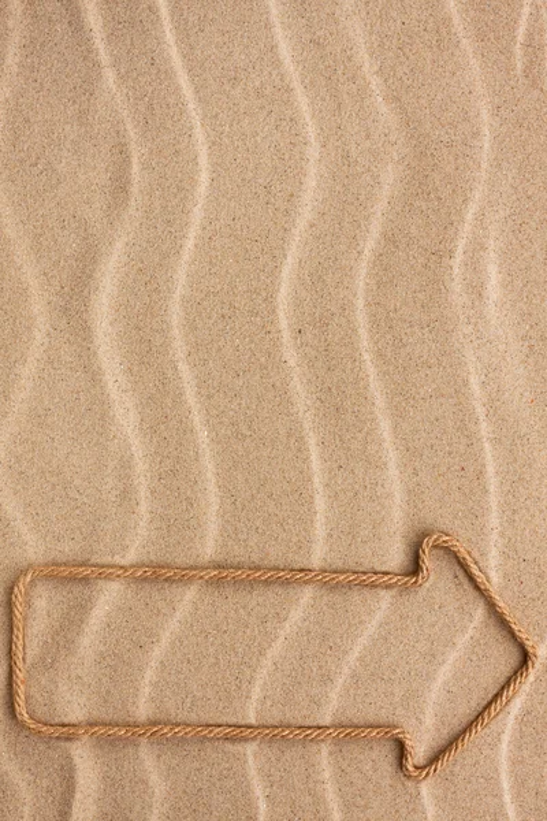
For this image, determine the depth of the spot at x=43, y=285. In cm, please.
Roughly 73.9 centimetres
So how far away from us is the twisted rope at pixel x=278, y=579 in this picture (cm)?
Roughly 73.9 centimetres
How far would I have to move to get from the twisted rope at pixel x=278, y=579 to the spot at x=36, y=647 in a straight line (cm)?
Roughly 14.4 centimetres
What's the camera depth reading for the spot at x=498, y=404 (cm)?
Roughly 75.8 centimetres
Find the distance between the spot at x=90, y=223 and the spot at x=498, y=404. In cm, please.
Roughly 25.9 centimetres
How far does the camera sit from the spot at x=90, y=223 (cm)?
Roughly 74.2 centimetres
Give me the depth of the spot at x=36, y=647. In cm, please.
Roughly 73.7 centimetres
